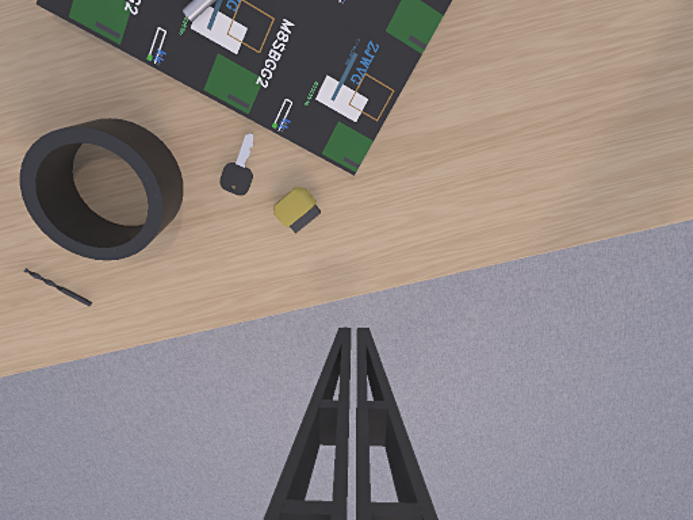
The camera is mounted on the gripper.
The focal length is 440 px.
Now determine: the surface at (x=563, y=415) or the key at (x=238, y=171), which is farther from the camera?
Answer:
the surface at (x=563, y=415)
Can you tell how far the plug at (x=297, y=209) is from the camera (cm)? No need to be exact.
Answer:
about 36 cm
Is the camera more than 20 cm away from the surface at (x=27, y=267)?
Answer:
yes
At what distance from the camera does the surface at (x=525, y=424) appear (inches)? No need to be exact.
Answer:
about 62 in
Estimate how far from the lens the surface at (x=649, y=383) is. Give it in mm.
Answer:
about 1510 mm
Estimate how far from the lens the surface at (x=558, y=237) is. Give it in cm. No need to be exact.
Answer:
about 39 cm
